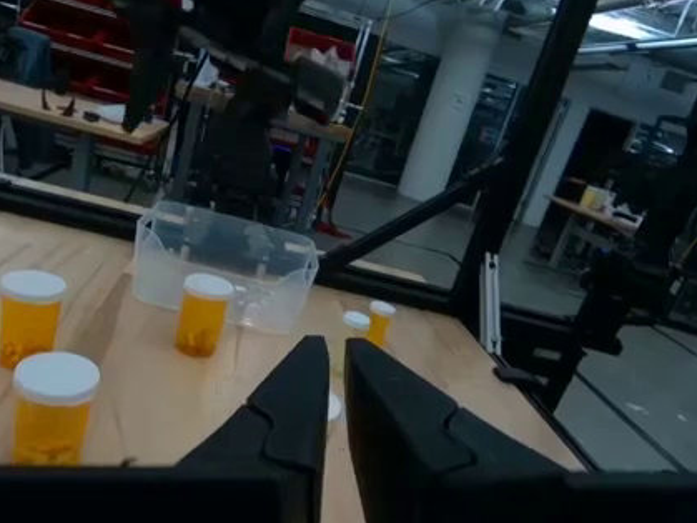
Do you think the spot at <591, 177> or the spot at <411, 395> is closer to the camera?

The spot at <411, 395>.

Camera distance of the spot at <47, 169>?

Around 3.31 m.

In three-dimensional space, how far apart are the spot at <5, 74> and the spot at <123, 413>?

Around 2.88 m.

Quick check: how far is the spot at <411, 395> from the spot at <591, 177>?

Around 5.24 m.

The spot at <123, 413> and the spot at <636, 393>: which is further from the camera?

The spot at <636, 393>.

